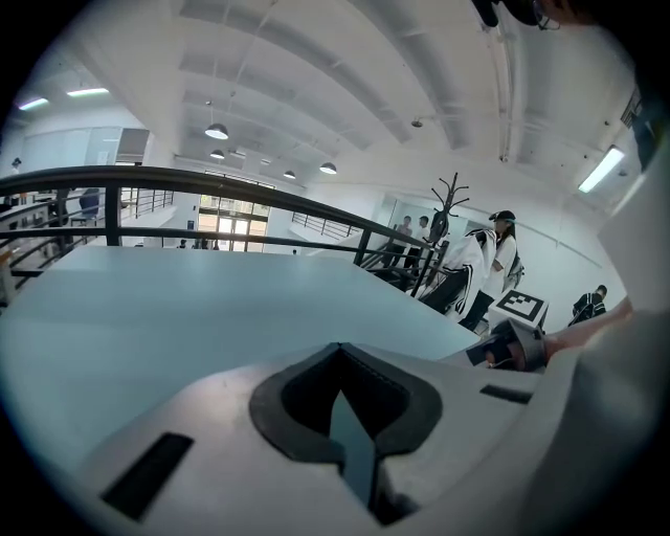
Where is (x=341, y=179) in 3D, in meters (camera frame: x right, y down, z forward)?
(0.206, -2.920, 5.011)

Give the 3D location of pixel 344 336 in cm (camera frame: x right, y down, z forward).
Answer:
(1.8, 14.4, 30.0)

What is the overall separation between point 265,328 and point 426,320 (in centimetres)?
45.9

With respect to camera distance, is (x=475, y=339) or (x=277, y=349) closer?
(x=277, y=349)

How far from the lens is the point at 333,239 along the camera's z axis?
5.544 metres

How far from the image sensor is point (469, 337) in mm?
394

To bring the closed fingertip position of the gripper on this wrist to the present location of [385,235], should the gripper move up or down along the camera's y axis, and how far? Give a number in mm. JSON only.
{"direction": "up", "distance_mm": 322}

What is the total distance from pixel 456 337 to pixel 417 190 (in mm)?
4141

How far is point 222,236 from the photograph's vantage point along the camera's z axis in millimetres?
604

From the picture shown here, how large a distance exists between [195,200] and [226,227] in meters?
1.616

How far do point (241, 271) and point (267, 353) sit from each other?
0.988 ft

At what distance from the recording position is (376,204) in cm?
445.5

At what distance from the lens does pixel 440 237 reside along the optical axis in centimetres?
123.1

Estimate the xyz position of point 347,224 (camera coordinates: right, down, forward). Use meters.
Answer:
(0.075, -0.270, 1.036)

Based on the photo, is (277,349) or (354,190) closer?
(277,349)

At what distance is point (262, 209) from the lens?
6.190 meters

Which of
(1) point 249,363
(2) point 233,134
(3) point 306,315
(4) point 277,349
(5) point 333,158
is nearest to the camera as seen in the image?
(1) point 249,363

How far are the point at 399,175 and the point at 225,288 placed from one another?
4662 millimetres

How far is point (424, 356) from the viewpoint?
0.286m

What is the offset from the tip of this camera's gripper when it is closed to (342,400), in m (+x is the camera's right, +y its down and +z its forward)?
(0.001, 0.117, 0.052)

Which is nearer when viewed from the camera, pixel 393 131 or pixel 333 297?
pixel 333 297

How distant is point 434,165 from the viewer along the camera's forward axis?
10.297ft

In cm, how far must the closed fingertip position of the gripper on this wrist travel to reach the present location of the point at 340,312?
28.1

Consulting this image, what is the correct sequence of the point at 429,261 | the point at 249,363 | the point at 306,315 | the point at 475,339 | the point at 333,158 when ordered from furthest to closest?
the point at 333,158, the point at 429,261, the point at 475,339, the point at 306,315, the point at 249,363

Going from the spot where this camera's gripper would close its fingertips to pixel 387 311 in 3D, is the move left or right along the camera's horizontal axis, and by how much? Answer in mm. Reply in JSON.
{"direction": "right", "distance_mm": 148}

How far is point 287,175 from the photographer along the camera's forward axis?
5.480m

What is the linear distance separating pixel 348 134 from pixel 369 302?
16.538 feet
